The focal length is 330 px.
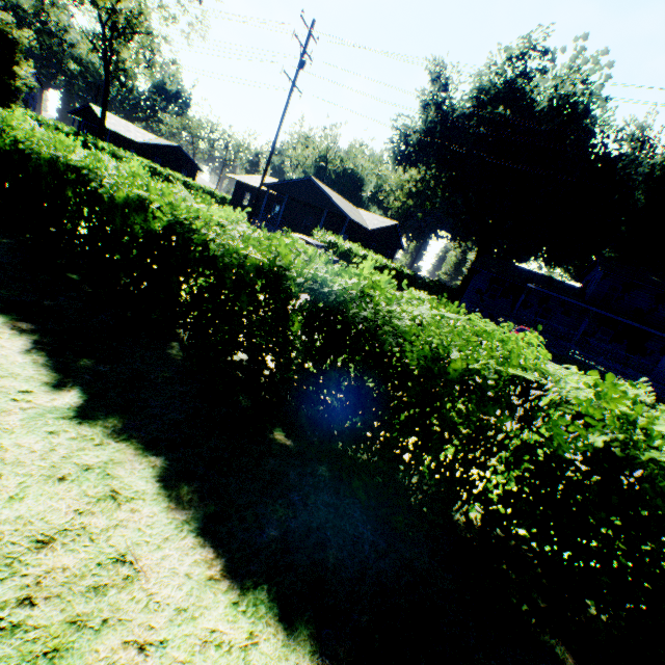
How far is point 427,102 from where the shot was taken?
156 ft

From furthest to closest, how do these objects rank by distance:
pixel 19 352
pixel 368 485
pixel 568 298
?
pixel 568 298 → pixel 19 352 → pixel 368 485

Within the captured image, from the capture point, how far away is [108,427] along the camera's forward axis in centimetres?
262

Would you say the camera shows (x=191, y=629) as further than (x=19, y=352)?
No

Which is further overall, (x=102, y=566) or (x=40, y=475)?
(x=40, y=475)

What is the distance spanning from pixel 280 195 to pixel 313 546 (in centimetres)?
3889

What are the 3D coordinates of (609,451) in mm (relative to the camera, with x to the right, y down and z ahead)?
(1727, 742, 2074)

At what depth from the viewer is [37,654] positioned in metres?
1.37

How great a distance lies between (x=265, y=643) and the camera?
1704 millimetres

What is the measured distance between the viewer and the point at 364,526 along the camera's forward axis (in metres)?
2.70

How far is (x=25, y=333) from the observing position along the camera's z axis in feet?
10.9

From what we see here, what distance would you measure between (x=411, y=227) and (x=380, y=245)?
45.3 meters

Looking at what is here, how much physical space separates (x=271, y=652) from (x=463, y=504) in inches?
65.8

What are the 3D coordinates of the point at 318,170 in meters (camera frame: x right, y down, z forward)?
(-2.67, -30.72, 63.22)

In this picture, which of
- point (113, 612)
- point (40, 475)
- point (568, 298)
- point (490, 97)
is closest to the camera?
point (113, 612)

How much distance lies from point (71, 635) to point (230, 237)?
3002 millimetres

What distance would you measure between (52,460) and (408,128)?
206 feet

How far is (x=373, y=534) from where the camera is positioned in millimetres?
2658

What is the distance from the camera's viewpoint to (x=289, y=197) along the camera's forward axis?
36219 millimetres

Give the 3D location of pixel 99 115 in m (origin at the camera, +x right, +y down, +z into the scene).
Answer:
(-32.89, -30.54, 46.88)

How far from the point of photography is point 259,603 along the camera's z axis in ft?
6.13

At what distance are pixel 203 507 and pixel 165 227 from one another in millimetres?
3328

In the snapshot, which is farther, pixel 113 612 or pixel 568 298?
pixel 568 298
